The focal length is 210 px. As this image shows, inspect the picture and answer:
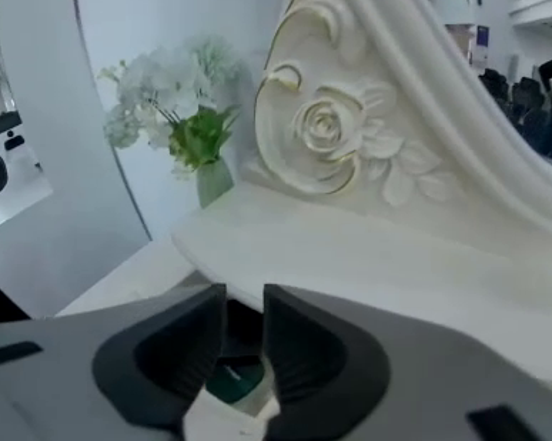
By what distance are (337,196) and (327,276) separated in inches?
3.47

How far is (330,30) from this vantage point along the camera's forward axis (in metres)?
0.13

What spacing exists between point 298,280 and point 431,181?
0.15 metres

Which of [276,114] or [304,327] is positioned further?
[276,114]

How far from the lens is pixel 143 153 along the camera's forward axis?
49.7 cm

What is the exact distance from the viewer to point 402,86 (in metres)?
0.13

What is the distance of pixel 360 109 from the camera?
6.27 inches

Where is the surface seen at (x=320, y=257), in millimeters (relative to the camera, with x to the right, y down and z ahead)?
(41, 34, 201)

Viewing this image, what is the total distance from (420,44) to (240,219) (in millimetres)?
227

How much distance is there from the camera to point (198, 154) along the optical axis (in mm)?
215

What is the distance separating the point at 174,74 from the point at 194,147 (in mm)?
84

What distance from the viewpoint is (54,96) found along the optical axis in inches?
13.72

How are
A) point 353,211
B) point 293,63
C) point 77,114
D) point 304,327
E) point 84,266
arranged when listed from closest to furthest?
point 304,327, point 293,63, point 353,211, point 77,114, point 84,266

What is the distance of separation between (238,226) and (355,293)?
131 mm

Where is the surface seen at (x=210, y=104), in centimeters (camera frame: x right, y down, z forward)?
(-5.2, -9.3, 15.2)

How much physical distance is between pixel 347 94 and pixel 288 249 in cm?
14.7

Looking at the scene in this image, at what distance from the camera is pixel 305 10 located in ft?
0.40

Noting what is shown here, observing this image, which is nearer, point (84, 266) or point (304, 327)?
point (304, 327)

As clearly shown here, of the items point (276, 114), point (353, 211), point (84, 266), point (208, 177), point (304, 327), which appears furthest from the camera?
point (84, 266)

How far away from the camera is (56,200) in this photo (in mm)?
472

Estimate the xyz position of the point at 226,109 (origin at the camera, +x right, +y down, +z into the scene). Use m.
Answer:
(-0.062, -0.141, 0.244)

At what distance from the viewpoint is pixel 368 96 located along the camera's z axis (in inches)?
6.05
